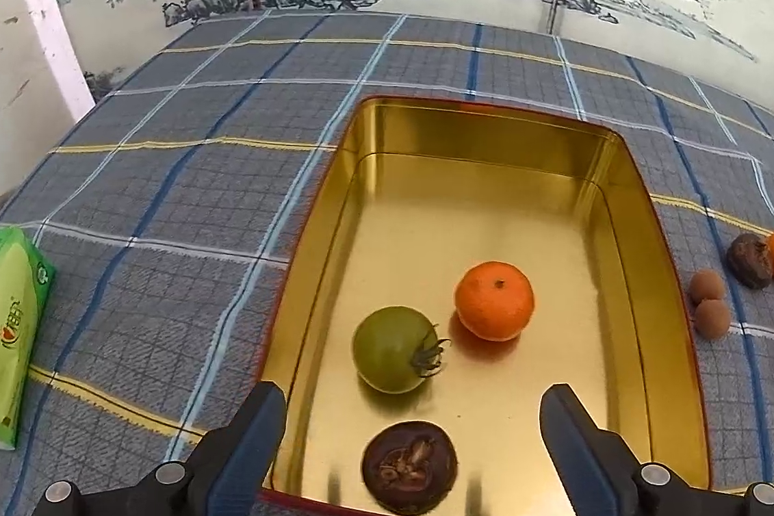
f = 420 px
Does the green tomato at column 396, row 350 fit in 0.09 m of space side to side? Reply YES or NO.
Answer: YES.
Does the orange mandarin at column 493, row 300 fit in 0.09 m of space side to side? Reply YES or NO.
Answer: YES.
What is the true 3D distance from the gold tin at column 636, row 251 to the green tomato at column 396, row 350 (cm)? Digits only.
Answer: 15.3
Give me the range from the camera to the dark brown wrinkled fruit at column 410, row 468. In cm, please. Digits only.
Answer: 14.6
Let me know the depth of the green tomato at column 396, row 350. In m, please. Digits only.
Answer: 0.167
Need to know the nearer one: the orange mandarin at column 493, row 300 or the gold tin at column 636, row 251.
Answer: orange mandarin
